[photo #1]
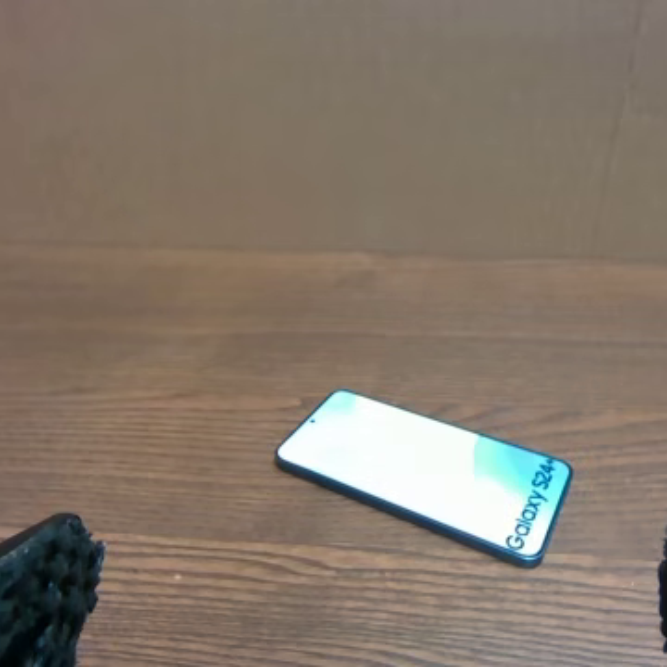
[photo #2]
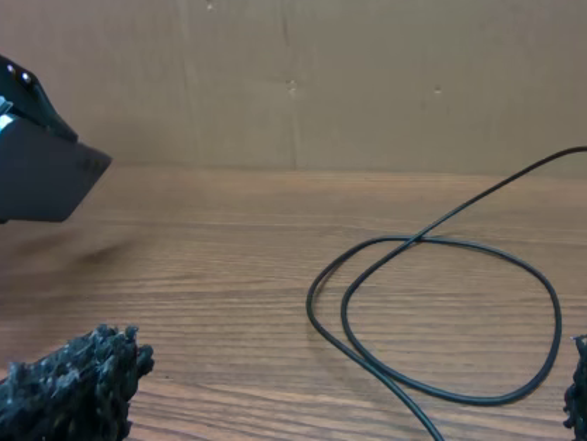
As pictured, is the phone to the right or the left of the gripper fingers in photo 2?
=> left
